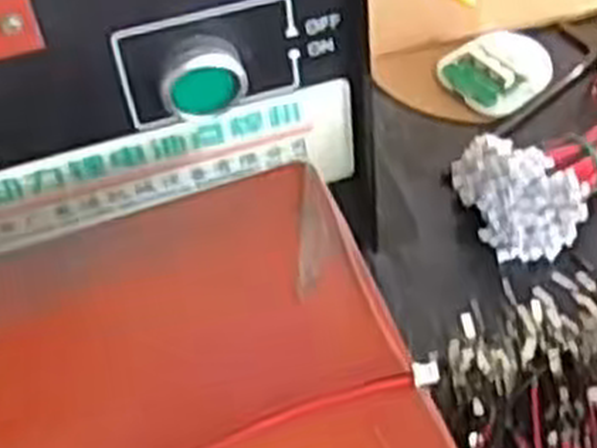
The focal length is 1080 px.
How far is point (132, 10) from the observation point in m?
0.360

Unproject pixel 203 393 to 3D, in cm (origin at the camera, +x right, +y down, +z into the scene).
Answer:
(-2.7, 4.9, 32.6)

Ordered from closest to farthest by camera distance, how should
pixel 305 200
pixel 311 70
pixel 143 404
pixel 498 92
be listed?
pixel 143 404
pixel 305 200
pixel 311 70
pixel 498 92

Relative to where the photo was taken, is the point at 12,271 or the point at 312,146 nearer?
the point at 12,271

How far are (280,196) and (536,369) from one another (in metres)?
0.143

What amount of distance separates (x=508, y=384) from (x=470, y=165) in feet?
0.345

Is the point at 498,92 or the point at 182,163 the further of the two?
the point at 498,92

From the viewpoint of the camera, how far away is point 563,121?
1.712 ft

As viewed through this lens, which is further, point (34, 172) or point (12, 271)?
point (34, 172)

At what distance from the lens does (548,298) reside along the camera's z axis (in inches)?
18.25

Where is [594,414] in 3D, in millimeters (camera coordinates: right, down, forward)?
(116, 75, 418)

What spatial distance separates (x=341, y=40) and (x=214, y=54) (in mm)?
49

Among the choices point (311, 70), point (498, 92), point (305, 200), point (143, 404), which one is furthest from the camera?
point (498, 92)

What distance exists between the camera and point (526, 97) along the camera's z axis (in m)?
0.551

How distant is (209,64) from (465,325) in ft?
0.534

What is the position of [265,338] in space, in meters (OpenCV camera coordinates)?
(-0.009, 0.034, 0.335)

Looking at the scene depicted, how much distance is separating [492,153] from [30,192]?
0.623ft

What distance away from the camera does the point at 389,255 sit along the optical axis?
0.495m

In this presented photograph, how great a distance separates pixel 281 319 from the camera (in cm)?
33.8

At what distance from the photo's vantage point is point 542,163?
460 millimetres

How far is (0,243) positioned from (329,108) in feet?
0.424

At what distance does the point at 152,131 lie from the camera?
15.58 inches

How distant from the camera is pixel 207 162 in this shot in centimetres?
42.1
